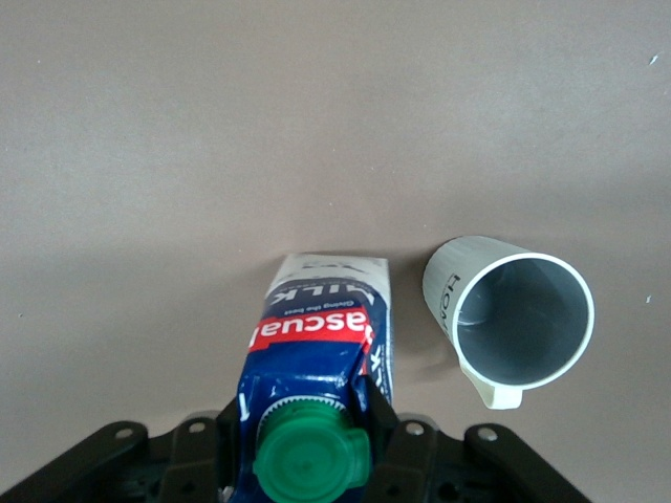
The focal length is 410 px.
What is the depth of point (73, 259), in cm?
32.0
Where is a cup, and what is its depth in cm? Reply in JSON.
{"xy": [514, 308], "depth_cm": 30.8}
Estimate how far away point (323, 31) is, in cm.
29.1
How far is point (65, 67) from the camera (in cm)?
29.4
